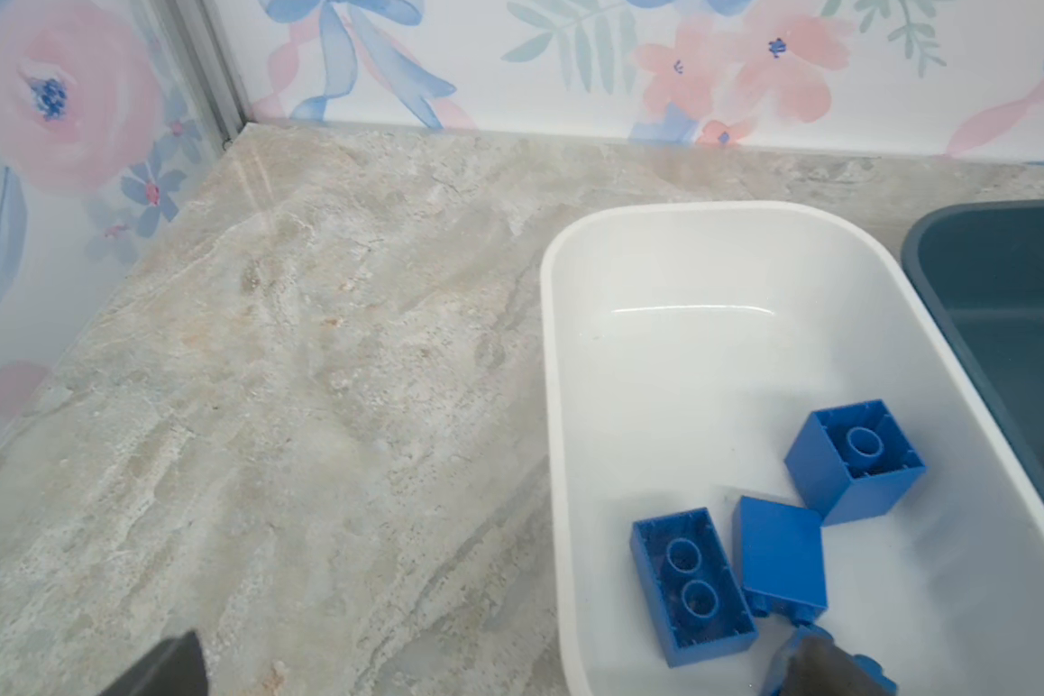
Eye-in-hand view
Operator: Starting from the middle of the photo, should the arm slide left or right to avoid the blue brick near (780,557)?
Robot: left
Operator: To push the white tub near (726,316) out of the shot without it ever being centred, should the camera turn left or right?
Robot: left
